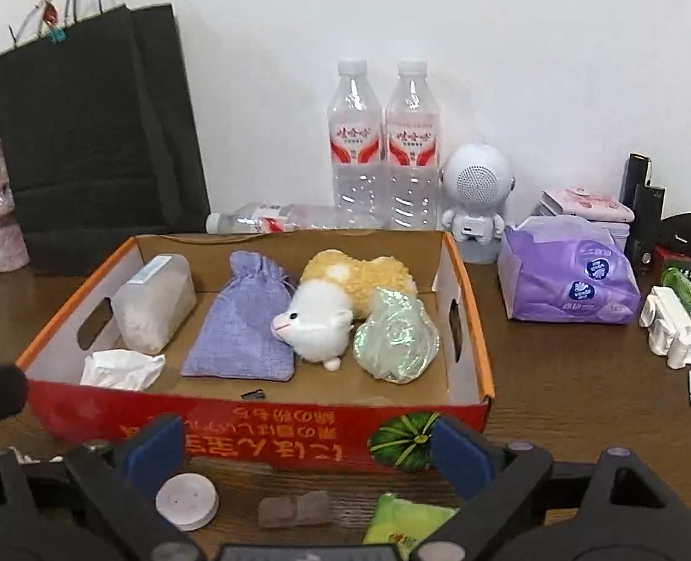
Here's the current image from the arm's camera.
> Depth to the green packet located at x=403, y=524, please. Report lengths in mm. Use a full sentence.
Measured from the camera, the green packet located at x=403, y=524 is 224 millimetres away.
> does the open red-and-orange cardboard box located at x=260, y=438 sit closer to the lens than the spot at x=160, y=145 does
yes
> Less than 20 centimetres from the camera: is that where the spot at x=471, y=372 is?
no
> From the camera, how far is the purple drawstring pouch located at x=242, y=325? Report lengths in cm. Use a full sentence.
Looking through the camera, the purple drawstring pouch located at x=242, y=325 is about 36.3 centimetres away.
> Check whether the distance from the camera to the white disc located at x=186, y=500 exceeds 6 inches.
yes
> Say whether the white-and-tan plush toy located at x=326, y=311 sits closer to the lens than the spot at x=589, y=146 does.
yes
